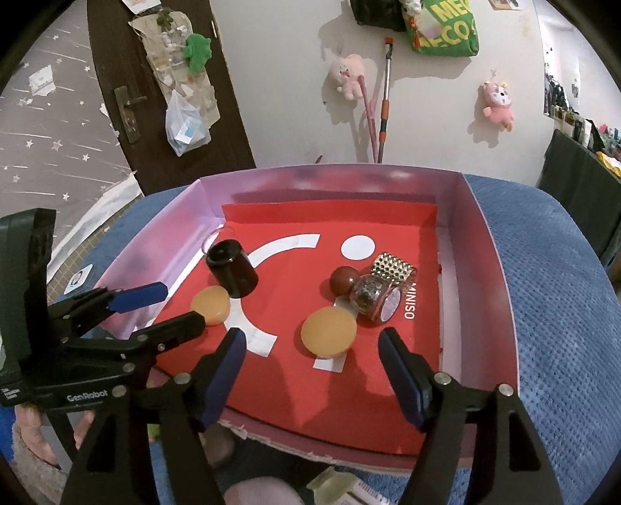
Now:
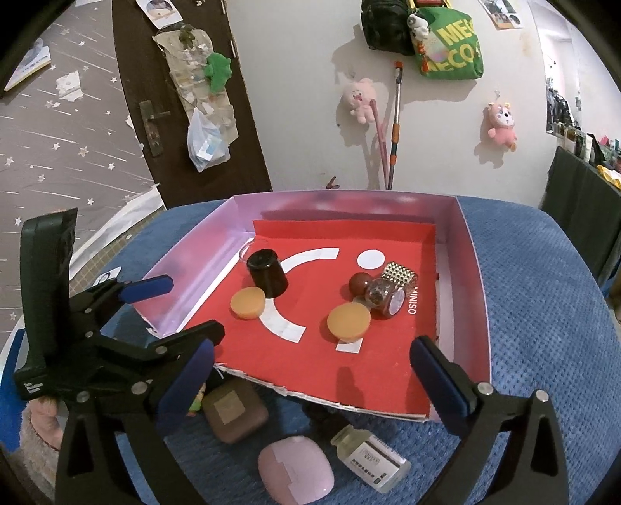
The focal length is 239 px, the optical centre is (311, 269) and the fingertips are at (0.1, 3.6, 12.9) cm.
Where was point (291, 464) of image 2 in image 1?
out of view
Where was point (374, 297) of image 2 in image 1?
[361, 300]
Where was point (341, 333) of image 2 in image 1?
[319, 346]
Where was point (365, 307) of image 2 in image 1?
[350, 312]
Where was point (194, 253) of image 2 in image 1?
[159, 245]
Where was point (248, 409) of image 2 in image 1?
[210, 441]
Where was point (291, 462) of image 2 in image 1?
out of view
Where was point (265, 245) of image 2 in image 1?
[230, 234]
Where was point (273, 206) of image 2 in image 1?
[246, 187]
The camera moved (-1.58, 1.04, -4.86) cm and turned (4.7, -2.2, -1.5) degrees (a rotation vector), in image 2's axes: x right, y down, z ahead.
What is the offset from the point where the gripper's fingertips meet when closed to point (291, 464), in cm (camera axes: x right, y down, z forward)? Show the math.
In image 1: out of view, so can't triangulate
Estimated depth ≈ 11.3 cm
Right of the camera ≈ -1.2 cm
Down from the camera ≈ 12.2 cm
Offset = (right, down, depth) - fingertips = (-1.2, 12.2, 11.3) - (0.1, 3.6, 12.9) = (-1.3, 8.6, -1.6) cm
Would closing now pinch that exact spot? no
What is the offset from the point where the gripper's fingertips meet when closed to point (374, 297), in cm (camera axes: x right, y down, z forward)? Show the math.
In image 1: (361, 300)
Lens distortion: small
With the camera's turn undone = (361, 300) rotated by (-4.7, 2.2, 1.5) degrees = (370, 322)
Shift in y = 322 - 297 = 25 px
Pixels from centre = 322 - 269 = 53 px
Depth = (focal length · move down - pixels from centre · move ahead) / shift = (239 · 1.04 - 53 · (-4.86)) / 25 = (248.56 - (-257.58)) / 25 = 506.14 / 25 = 20.2 cm
Right of the camera = (x - centre x) · depth / focal length = (374 - 311) · 20.2 / 239 = 5.3 cm
Down from the camera = (y - centre y) · depth / focal length = (297 - 269) · 20.2 / 239 = 2.4 cm
Offset = (right, down, depth) - fingertips = (5.3, 2.4, 20.2) - (0.1, 3.6, 12.9) = (5.2, -1.2, 7.3) cm
Would closing now pinch that exact spot? no
